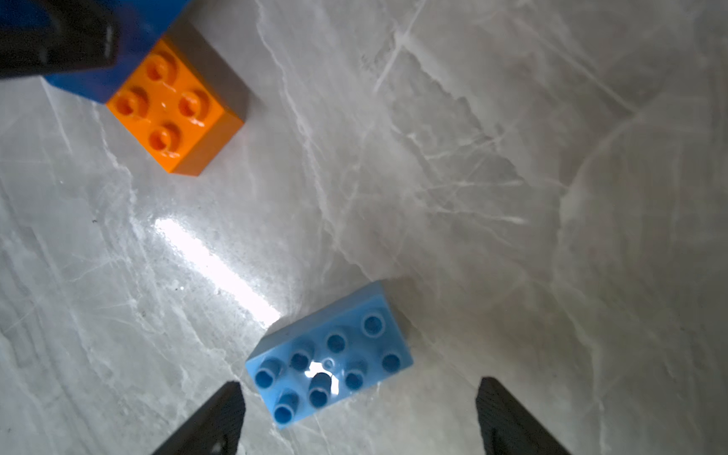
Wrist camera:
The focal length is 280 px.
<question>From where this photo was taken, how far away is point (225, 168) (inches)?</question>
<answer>Looks like 4.9 inches.</answer>
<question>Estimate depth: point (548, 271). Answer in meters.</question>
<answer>It's about 0.133 meters away.</answer>
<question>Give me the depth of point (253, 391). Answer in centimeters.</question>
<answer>Around 13.6 centimeters.</answer>
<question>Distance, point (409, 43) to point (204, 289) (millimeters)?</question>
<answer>Approximately 137 millimeters.</answer>
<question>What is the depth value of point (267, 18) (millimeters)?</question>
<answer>The camera is 120 millimeters from point (267, 18).</answer>
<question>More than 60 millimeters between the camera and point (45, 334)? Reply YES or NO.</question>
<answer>YES.</answer>
